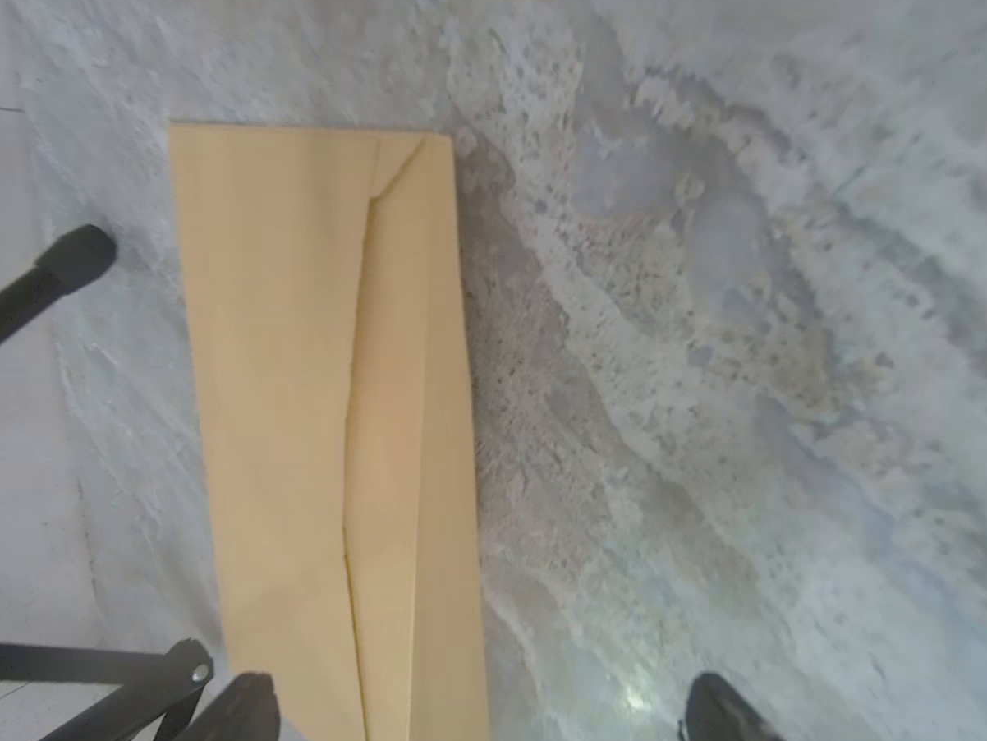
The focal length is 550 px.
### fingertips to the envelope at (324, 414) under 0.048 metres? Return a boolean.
False

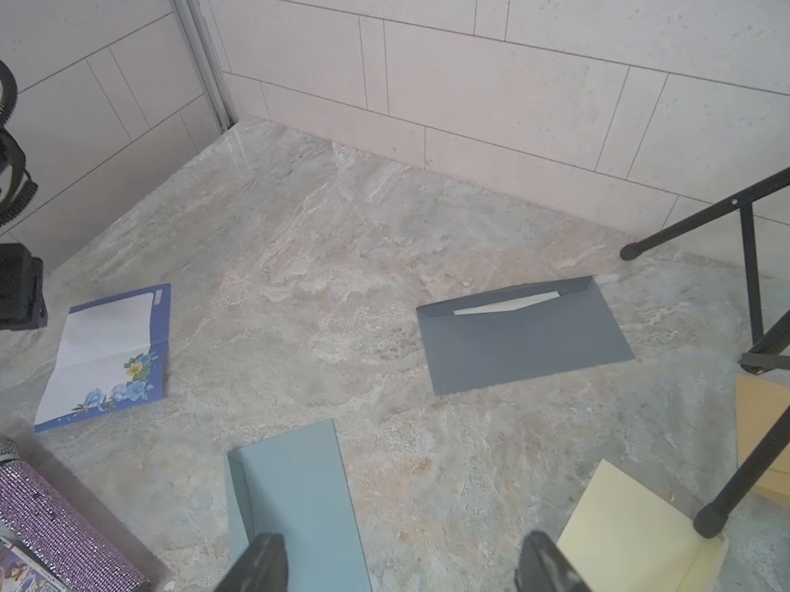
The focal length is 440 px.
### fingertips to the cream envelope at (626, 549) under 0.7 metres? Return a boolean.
True

